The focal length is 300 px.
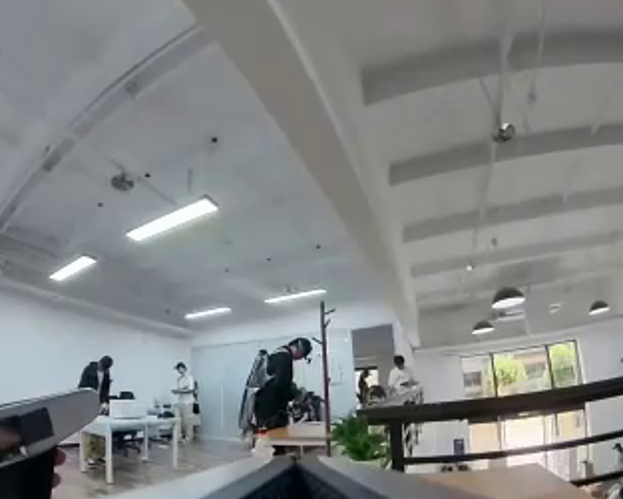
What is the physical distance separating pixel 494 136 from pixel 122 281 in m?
6.572

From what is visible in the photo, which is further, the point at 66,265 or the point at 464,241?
the point at 464,241

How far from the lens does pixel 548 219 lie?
4619mm

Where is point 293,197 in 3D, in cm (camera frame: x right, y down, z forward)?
(-24.7, -73.2, 427.1)

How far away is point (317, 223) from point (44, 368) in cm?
536.8

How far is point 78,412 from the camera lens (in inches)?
6.34

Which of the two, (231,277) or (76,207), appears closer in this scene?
(76,207)

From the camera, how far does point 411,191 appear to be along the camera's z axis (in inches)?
168.00

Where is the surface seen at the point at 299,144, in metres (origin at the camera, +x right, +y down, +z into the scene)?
(-0.049, -0.462, 1.316)

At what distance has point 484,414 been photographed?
110.5cm

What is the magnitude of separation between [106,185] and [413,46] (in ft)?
12.278

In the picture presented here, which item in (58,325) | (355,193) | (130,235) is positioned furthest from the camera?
(58,325)

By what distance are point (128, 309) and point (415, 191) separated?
5.751 meters

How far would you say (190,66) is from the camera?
2.341m

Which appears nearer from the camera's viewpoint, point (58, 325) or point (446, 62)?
point (446, 62)

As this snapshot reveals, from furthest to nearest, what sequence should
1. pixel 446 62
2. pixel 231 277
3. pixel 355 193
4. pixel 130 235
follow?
pixel 231 277 > pixel 130 235 > pixel 446 62 > pixel 355 193

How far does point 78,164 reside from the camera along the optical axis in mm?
3008

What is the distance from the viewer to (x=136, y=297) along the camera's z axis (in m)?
5.750

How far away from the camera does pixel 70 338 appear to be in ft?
14.729

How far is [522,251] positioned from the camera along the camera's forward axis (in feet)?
17.891

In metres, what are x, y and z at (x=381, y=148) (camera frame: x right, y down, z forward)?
(0.825, -1.220, 3.575)

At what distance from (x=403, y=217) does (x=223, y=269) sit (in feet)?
12.005

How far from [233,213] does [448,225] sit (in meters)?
3.495
